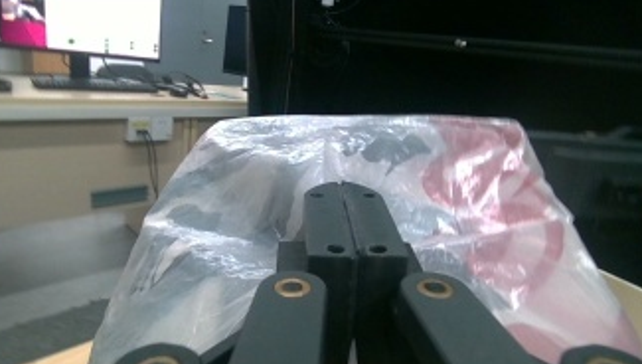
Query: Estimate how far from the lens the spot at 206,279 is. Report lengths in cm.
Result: ~11.6 centimeters
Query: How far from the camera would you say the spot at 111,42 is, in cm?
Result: ~166.4 centimeters
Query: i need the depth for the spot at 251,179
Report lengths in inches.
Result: ~6.0 inches
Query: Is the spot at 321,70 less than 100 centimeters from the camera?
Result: no
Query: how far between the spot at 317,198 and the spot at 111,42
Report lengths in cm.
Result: ~184.7 centimeters
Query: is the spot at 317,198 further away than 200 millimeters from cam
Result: no
